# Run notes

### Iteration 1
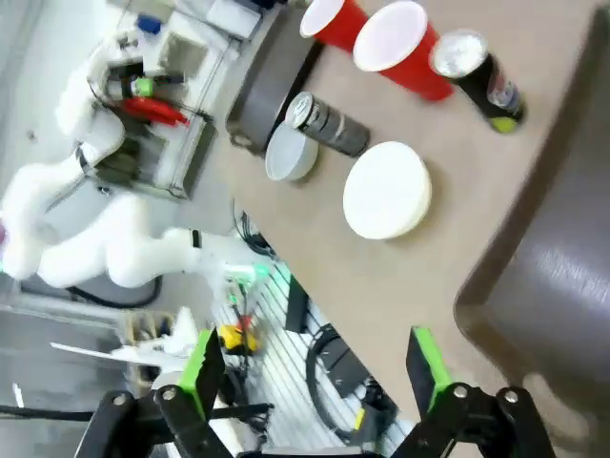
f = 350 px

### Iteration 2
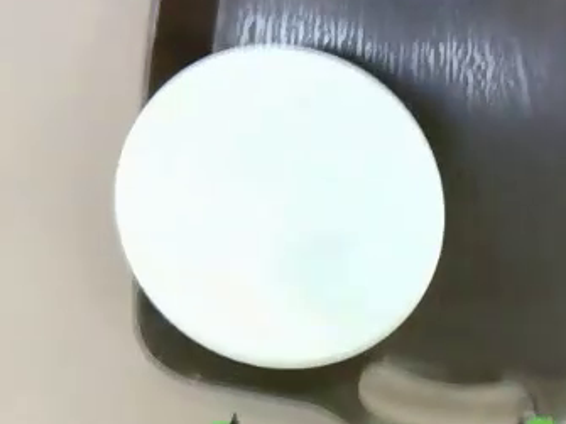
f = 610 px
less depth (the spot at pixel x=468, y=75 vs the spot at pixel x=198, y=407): The spot at pixel x=468, y=75
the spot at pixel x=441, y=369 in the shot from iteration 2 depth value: 271 mm
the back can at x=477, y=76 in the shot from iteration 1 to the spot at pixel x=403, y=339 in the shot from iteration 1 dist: 282 mm
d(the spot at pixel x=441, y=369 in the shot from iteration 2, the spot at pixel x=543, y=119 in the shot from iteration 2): 123 mm
